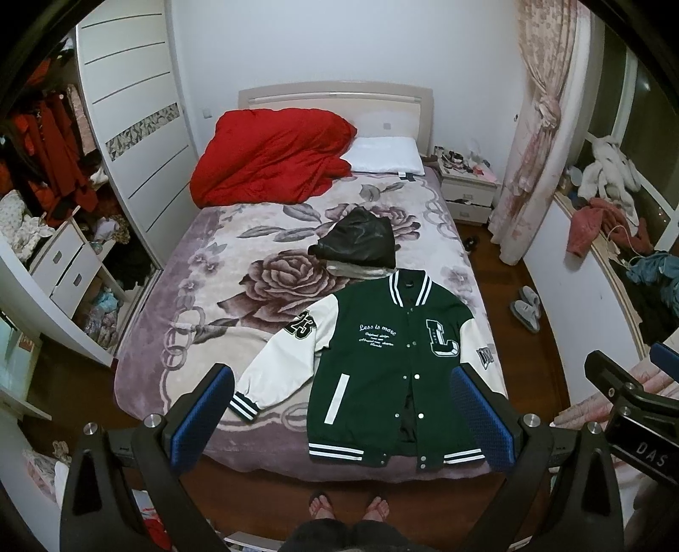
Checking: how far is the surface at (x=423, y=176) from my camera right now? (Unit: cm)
Looks like 150.3 centimetres.
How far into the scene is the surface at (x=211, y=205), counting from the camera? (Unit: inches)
It's about 52.1 inches away.
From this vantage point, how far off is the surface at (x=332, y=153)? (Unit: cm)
The surface at (x=332, y=153) sits about 141.6 centimetres away.
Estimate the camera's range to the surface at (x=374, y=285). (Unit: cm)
92.1 centimetres, roughly.
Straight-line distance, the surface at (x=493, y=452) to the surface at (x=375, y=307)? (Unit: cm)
Roughly 80.0 centimetres in a straight line.
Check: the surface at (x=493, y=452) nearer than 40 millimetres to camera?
No.
